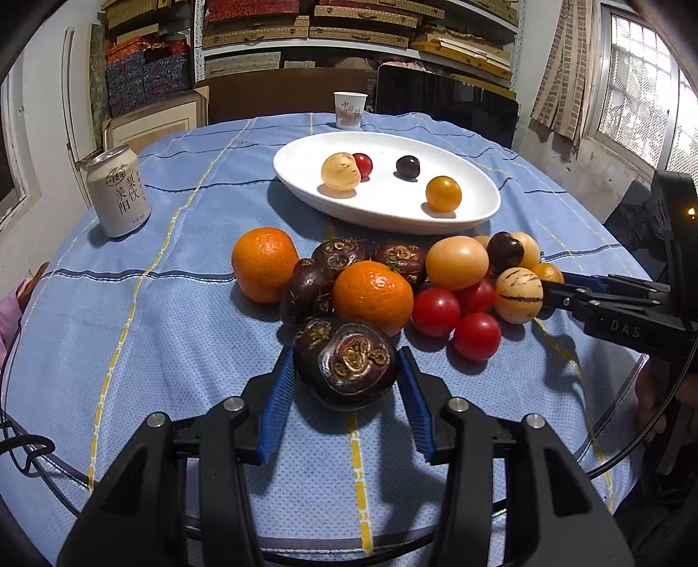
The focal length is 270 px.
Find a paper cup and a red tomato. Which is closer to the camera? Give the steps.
Paper cup: pixel (350, 105), depth: about 46.8 cm
Red tomato: pixel (437, 309), depth: about 14.5 cm
Depths: 14.5 < 46.8
Answer: red tomato
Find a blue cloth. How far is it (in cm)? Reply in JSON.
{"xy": [151, 305], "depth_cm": 15.4}
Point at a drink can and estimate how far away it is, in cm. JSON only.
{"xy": [120, 215], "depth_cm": 19.4}
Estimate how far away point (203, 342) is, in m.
0.14
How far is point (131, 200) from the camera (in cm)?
19.7
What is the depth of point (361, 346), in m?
0.11
